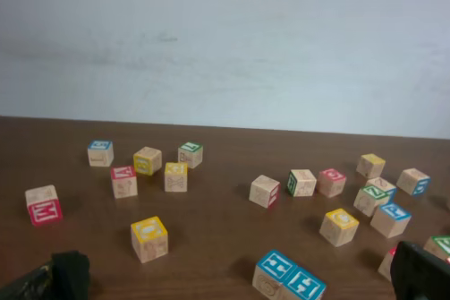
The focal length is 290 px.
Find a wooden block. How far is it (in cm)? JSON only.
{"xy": [100, 148], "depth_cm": 44.8}
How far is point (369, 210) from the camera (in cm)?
41.2
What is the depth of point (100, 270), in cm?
29.4
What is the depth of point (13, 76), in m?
0.547
